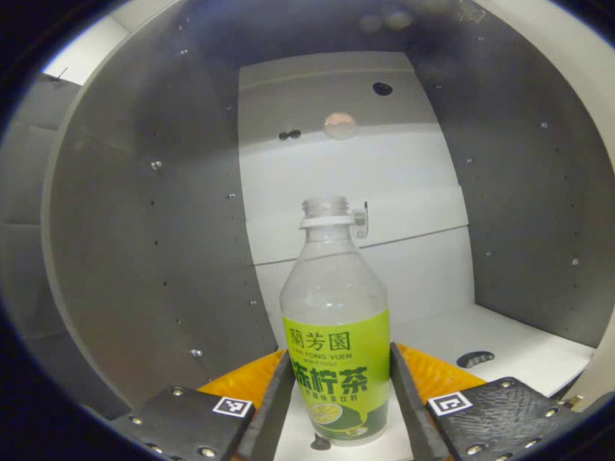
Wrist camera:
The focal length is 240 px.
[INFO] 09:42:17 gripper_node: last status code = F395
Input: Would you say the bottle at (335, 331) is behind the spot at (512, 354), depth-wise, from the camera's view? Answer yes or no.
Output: no
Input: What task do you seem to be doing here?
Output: Gripping or handling a bottle
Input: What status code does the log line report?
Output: The log line reports status code F395.
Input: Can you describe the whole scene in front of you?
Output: A clear plastic bottle with a bright green label and no cap on its mouth stands between my gripper's two fingers. Around it are dark grey side walls dotted with screws and pale white panels at the back. The fingers have orange parts and black-and-white square markers on their mounts.
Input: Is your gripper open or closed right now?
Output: Closed around an object
